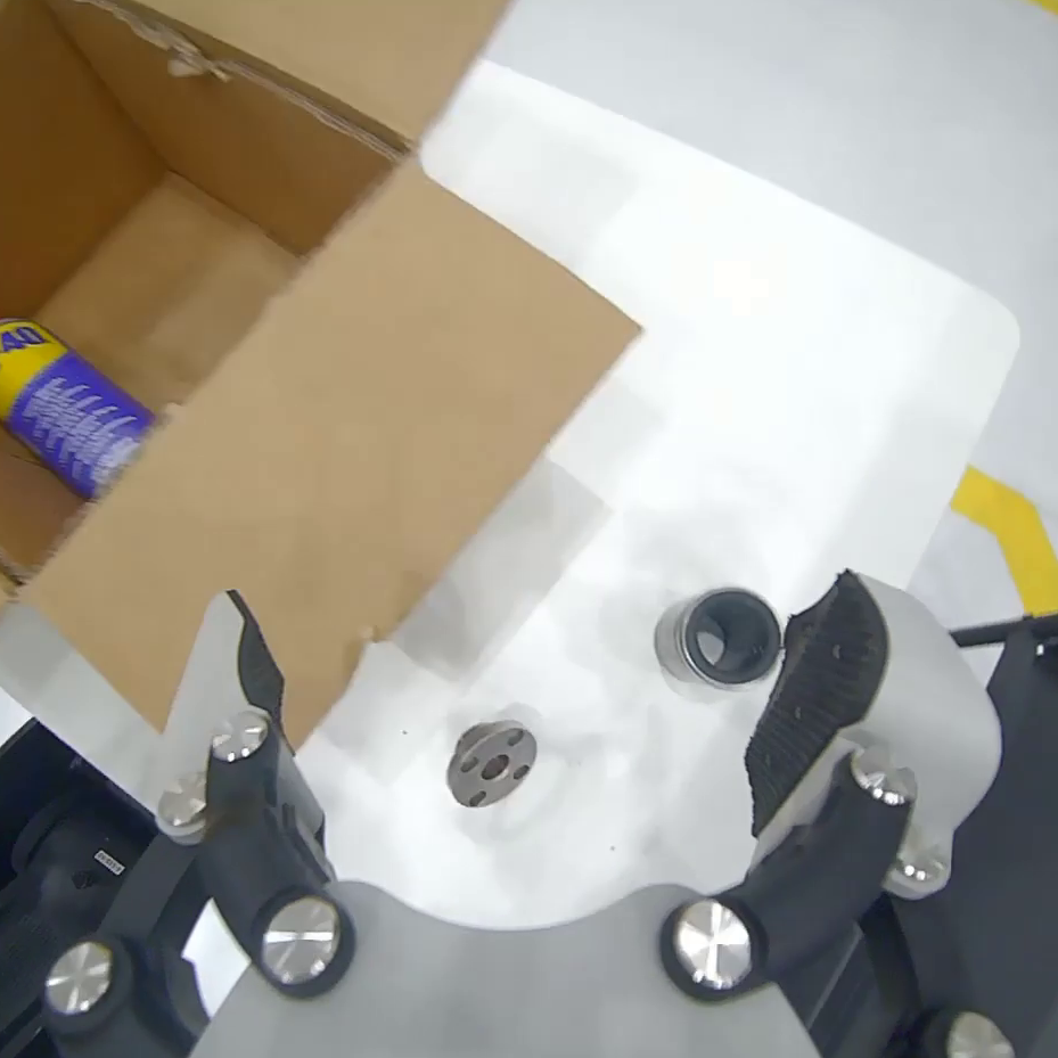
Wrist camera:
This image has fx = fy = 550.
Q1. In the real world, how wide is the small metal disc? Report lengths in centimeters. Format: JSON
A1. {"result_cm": 4.2}

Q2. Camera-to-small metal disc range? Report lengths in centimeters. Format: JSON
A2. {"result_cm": 29.6}

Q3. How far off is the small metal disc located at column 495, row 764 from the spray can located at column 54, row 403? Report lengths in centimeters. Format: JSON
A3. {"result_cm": 33.7}

